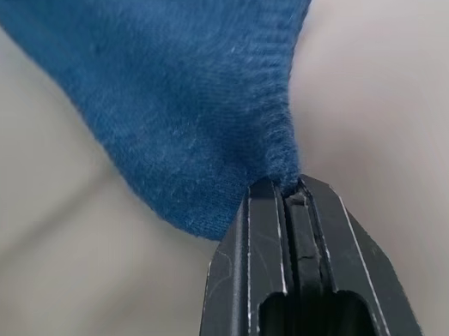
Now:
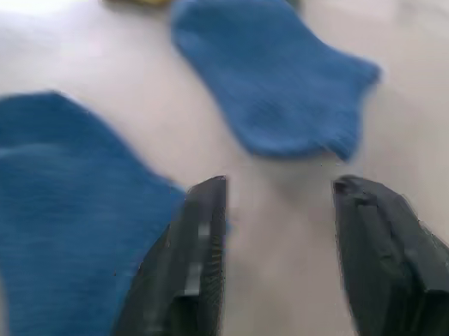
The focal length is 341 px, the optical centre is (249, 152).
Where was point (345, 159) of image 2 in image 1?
moved
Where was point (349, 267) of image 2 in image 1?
on the gripper
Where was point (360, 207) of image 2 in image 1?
on the gripper
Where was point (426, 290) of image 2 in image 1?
on the gripper
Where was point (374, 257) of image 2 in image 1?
on the gripper
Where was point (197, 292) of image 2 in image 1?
on the gripper
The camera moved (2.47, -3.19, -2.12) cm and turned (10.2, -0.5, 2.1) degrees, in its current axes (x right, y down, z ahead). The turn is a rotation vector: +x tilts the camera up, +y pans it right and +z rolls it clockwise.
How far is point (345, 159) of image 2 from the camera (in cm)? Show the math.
Same point in image 1: it moved, so can't triangulate
Depth ≈ 15.2 cm
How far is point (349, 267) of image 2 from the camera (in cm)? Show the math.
Same point in image 1: it moves with the camera, so can't triangulate
Depth ≈ 8.0 cm
